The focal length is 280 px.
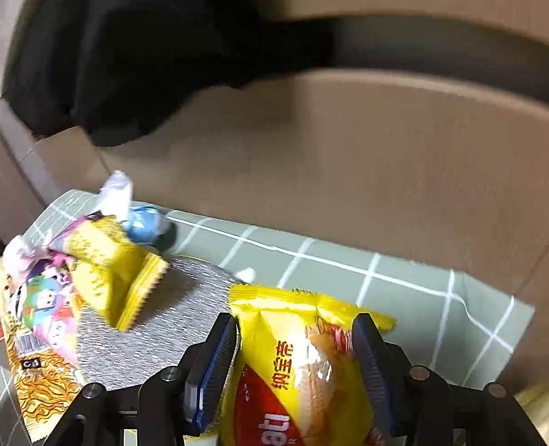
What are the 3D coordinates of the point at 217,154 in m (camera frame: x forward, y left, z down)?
(0.182, 0.038, -0.047)

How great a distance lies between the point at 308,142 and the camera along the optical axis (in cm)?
13.9

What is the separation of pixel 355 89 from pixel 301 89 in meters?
0.026

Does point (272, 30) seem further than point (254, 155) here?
No

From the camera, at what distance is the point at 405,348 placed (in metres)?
0.117

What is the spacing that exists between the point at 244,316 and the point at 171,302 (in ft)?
0.155

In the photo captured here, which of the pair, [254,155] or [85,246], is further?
[254,155]

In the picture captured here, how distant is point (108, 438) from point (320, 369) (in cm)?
7.8

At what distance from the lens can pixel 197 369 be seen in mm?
76

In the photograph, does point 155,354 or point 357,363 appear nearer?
point 357,363

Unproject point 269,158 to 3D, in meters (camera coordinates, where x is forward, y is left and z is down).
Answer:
(0.161, 0.003, -0.038)

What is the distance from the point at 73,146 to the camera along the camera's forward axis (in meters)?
0.330

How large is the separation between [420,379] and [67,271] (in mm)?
201

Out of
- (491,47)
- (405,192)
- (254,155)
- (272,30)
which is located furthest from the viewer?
(254,155)

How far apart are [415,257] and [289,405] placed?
0.367 ft

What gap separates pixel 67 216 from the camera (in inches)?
12.88

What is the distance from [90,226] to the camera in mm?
119

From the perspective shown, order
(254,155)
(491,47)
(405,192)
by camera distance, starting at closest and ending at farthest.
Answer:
(491,47) → (405,192) → (254,155)

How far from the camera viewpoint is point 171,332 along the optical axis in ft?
0.411

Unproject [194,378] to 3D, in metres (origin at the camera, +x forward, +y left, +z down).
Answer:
(0.072, 0.025, 0.046)

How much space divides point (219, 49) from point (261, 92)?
0.038m

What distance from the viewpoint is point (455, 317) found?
120mm

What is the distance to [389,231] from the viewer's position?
0.491ft
